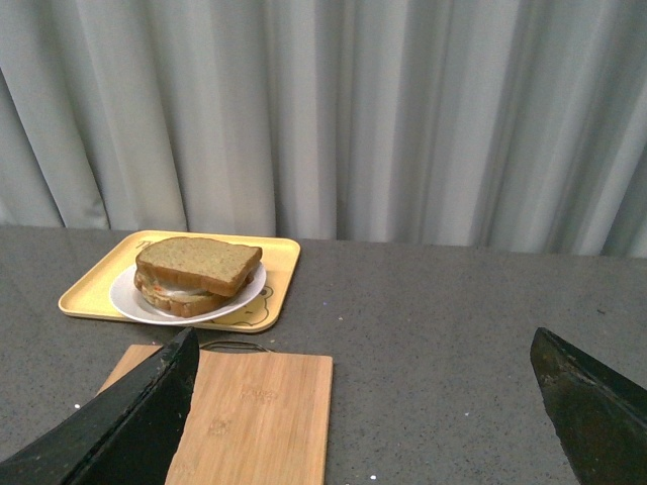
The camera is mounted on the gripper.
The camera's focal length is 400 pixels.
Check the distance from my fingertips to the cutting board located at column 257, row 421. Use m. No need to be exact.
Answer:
about 0.32 m
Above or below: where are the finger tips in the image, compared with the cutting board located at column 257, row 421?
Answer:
above
